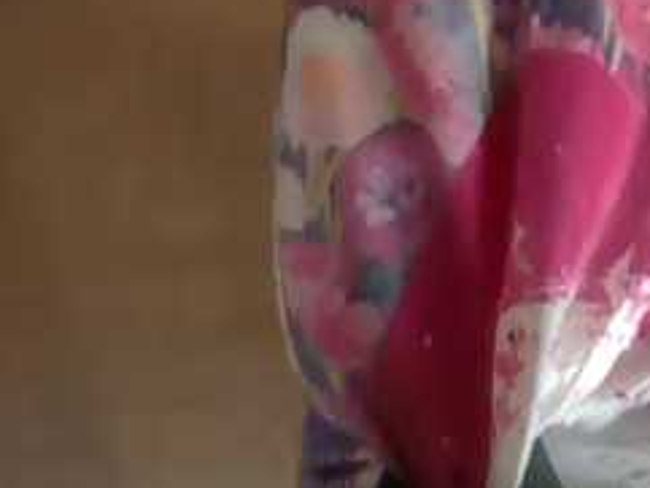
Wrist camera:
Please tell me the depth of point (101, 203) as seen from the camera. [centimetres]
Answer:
about 27.8 centimetres
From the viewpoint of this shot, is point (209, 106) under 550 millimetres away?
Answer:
yes
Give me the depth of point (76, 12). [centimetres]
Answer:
about 27.8 centimetres
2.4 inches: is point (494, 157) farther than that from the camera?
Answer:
yes
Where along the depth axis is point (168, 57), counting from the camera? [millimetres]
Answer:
about 290 millimetres
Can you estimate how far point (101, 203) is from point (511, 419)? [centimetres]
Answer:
about 21.6 centimetres
